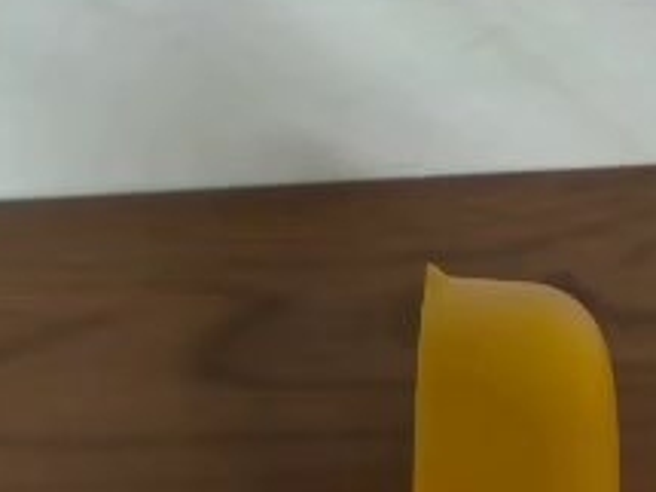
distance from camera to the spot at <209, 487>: 39.2 centimetres
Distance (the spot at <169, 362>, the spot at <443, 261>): 13.8 centimetres
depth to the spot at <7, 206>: 46.6 centimetres
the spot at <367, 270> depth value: 46.5 centimetres
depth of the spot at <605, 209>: 50.4 centimetres
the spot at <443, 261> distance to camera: 47.2 centimetres
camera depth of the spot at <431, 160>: 49.4 centimetres
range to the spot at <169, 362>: 42.5 centimetres
